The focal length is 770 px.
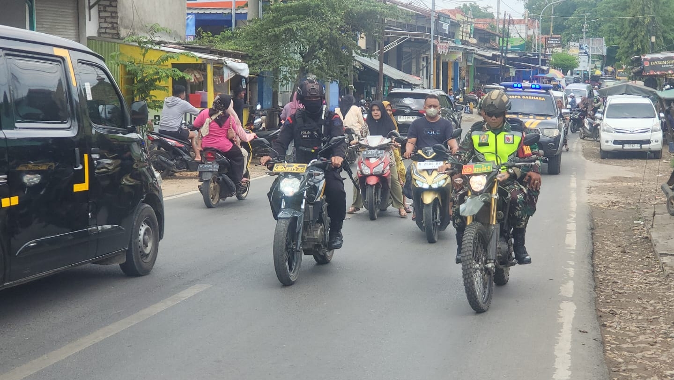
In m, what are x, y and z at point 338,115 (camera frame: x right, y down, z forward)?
(0.02, -0.74, 7.62)

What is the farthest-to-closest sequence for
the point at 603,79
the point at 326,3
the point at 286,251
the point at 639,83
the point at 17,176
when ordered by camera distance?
1. the point at 603,79
2. the point at 639,83
3. the point at 326,3
4. the point at 286,251
5. the point at 17,176

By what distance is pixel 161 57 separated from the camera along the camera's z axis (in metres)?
16.5

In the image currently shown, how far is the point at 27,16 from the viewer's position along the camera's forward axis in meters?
16.0

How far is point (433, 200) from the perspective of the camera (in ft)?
29.9

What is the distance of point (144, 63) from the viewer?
57.6ft

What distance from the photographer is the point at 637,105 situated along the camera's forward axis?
2311cm

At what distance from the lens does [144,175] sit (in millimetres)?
7172

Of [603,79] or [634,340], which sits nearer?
[634,340]

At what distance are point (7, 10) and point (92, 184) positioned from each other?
11.5 metres

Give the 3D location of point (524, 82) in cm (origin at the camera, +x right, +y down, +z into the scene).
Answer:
(547, -313, 2247)

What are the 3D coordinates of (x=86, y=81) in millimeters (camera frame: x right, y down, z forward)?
(-2065, -897, 6355)

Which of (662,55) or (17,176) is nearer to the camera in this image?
(17,176)

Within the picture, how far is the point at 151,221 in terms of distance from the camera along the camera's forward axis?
7.38 m

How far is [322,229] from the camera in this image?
7.31 m

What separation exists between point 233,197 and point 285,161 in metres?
5.92

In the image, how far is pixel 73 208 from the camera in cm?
593

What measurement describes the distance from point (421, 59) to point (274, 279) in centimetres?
4668

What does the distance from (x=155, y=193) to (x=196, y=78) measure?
42.3 ft

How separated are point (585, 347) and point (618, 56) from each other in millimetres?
73947

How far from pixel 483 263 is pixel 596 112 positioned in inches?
973

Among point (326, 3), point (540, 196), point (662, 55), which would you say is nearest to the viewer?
point (540, 196)

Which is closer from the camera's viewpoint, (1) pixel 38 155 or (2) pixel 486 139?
(1) pixel 38 155
